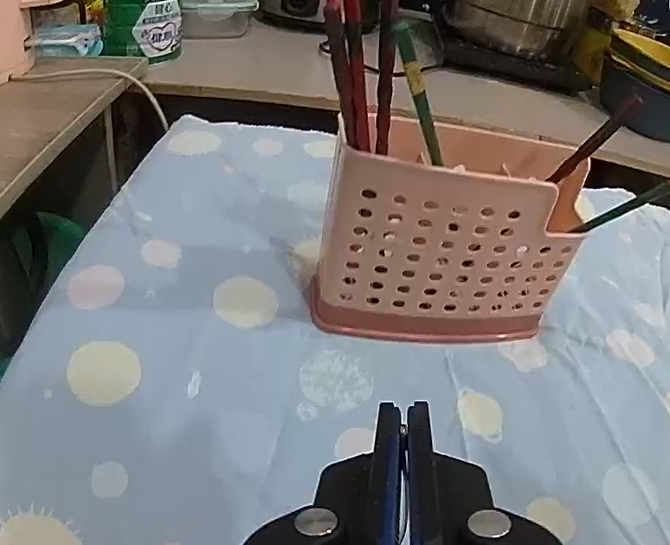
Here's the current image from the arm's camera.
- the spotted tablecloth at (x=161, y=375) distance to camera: 33.5 centimeters
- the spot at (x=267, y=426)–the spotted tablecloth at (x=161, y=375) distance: 7.9 centimeters
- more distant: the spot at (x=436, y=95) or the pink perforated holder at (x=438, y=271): the spot at (x=436, y=95)
